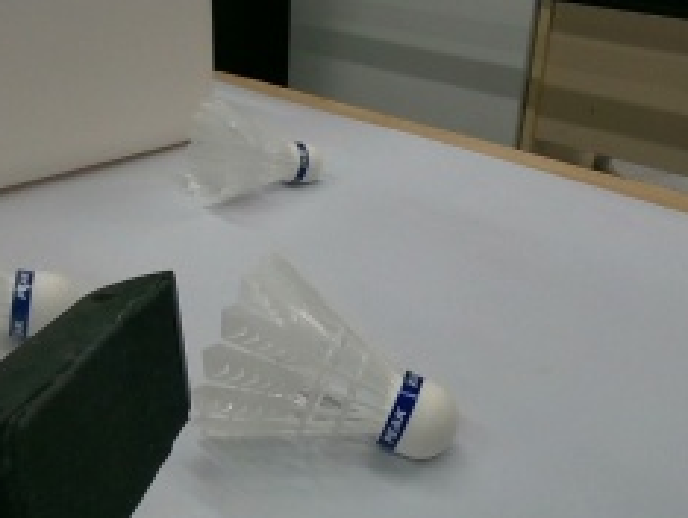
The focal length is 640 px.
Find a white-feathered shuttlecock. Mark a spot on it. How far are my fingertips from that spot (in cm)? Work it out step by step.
Where the fingertips would meet: pixel (470, 292), depth: about 11.2 cm
White-feathered shuttlecock: pixel (239, 160), depth: about 39.7 cm
Ahead = object depth - fingertip depth = 39.7 - 11.2 = 28.5 cm
Right of the fingertips: about -12.0 cm
Down from the fingertips: about -6.5 cm
Total distance = sqrt(ahead^2 + right^2 + down^2) = sqrt(28.5^2 + (-12.0)^2 + (-6.5)^2) = 31.6 cm
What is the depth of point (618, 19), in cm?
137.0
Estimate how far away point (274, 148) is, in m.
0.397
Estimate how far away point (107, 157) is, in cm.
41.2
